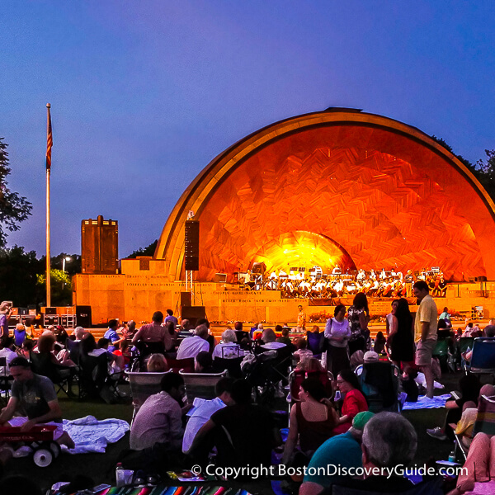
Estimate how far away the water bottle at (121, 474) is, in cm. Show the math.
Endpoints: (119, 462), (121, 486)
Physical span: about 17.5 cm
Span in the image = sqrt((121 - 119)^2 + (486 - 462)^2) = 24 px
Focal length: about 700 px
Distance from the camera = focal length * physical span / span in the image = 700 * 17.5 / 24 = 510.4 cm
